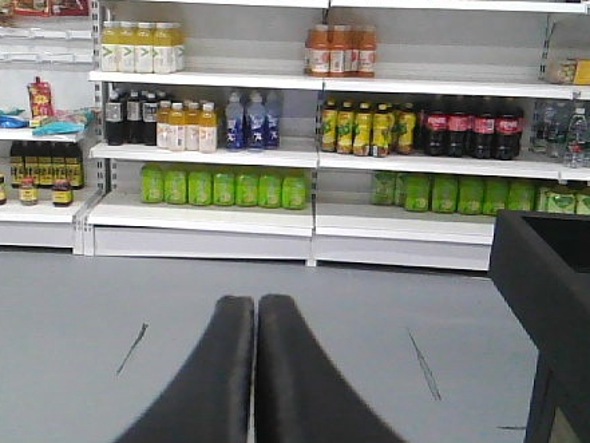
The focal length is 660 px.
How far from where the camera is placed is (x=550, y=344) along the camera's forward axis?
75.6 centimetres

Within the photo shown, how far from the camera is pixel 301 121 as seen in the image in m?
2.780

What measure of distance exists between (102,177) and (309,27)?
1.088 m

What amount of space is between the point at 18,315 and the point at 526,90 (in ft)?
6.282

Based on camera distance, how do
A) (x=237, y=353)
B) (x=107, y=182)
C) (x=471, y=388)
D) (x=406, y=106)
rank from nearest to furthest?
(x=237, y=353), (x=471, y=388), (x=406, y=106), (x=107, y=182)

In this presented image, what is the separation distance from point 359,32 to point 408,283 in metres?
0.961

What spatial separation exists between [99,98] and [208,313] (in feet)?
3.644

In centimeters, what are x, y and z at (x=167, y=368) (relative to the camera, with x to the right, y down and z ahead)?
(-35.3, 40.7, 185.1)

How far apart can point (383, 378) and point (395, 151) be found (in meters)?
1.035

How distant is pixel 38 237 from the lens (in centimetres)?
253.1

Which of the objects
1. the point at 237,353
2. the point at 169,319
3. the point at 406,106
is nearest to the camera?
the point at 237,353

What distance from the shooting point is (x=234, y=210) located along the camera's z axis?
2.671m

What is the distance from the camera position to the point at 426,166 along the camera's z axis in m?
2.509

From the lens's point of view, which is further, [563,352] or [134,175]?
[134,175]

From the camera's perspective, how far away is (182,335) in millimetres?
2029

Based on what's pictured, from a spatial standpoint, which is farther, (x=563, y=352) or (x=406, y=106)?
(x=406, y=106)

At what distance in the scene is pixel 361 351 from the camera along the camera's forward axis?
2004 mm

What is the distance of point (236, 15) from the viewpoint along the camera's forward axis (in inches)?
103.00

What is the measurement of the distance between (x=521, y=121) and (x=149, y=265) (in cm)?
151.2

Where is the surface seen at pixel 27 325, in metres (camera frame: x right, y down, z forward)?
(-0.820, 0.320, 2.021)

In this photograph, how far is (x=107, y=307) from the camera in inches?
85.23

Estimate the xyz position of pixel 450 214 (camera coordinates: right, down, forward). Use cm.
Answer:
(62.6, -2.9, 273.8)

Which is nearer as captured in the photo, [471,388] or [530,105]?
[471,388]
